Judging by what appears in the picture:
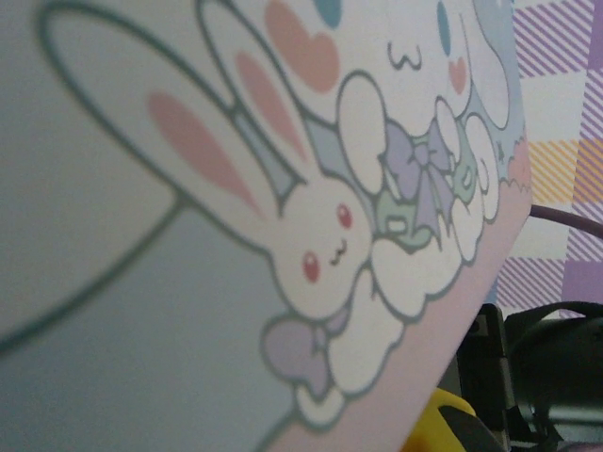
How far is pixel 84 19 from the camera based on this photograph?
3.4cm

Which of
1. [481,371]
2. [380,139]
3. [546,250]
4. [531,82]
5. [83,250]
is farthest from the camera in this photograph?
[546,250]

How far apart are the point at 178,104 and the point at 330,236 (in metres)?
0.025

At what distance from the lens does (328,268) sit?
5.0 centimetres

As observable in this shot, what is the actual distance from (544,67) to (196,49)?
0.601 metres

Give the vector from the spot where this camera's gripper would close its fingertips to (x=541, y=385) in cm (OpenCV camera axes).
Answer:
(12.7, 4.7, 9.8)

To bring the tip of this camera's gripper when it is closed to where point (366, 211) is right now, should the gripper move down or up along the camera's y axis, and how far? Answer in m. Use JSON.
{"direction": "up", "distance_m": 0.038}

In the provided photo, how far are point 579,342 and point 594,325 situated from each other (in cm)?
1.3

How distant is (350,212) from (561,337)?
0.204 m

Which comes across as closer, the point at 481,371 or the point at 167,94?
the point at 167,94

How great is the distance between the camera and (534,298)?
0.578 meters

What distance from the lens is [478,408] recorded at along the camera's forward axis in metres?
0.153

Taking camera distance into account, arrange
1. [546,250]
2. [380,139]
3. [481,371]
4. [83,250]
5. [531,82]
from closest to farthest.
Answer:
[83,250], [380,139], [481,371], [531,82], [546,250]

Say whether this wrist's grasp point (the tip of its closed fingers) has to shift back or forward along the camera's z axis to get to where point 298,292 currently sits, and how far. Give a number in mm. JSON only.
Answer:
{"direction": "back", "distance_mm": 46}

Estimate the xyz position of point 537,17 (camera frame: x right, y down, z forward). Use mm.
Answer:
(317, -276, 481)

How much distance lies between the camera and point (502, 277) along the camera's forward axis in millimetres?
588

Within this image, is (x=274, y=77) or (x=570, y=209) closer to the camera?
(x=274, y=77)

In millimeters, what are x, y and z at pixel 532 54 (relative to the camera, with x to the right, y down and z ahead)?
(319, -234, 493)

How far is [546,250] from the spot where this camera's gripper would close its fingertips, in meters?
0.594

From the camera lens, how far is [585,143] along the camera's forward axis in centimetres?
49.8

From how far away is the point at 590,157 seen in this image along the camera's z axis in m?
0.500

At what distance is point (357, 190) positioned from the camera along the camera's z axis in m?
0.055

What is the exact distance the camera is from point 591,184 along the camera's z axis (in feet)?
1.666

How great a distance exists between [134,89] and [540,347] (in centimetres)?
23.1

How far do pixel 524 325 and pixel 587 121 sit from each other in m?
0.430

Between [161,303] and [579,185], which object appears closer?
[161,303]

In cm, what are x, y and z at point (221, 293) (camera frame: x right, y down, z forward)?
(-0.8, 0.7, 4.0)
